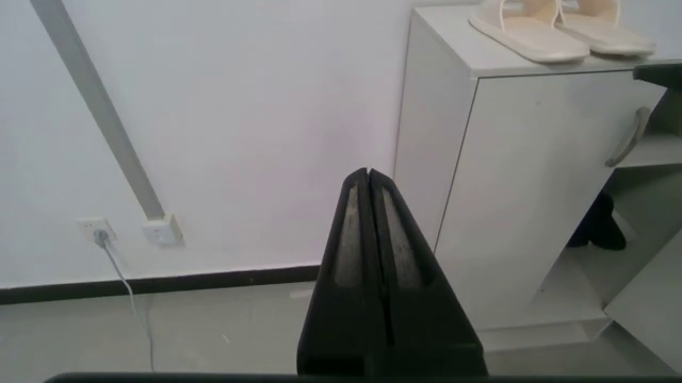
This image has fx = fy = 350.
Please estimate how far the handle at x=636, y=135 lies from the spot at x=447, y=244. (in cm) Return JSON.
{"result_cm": 26.3}
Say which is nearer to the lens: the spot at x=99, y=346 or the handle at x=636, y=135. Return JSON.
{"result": "handle at x=636, y=135"}
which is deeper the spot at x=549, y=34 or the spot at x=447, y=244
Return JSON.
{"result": "spot at x=447, y=244"}
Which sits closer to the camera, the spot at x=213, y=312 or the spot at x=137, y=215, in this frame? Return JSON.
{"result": "spot at x=137, y=215"}
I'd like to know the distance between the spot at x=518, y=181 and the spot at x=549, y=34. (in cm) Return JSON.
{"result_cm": 17.2}
